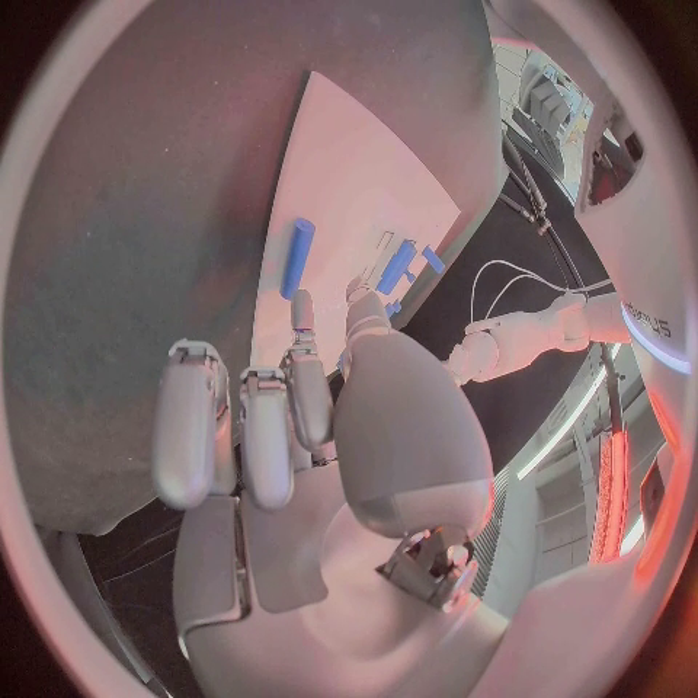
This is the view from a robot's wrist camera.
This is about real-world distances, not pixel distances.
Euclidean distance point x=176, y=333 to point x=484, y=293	35 inches
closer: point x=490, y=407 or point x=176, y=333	Point x=176, y=333
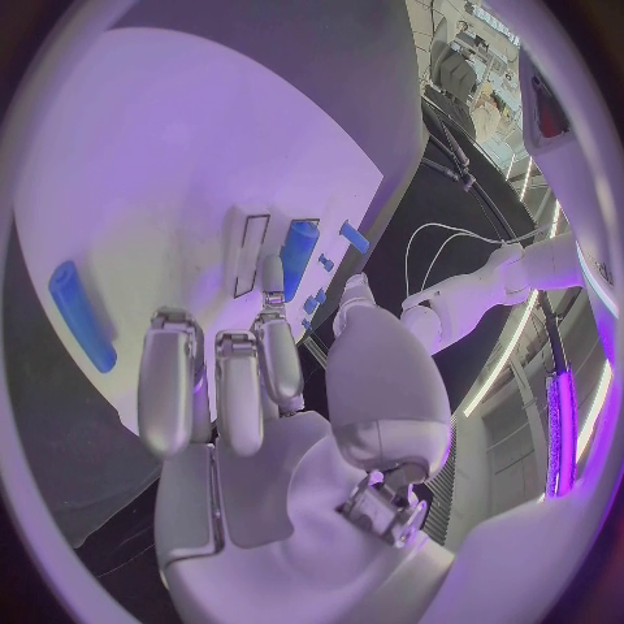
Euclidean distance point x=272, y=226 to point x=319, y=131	3 inches
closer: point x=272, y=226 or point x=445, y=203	Point x=272, y=226
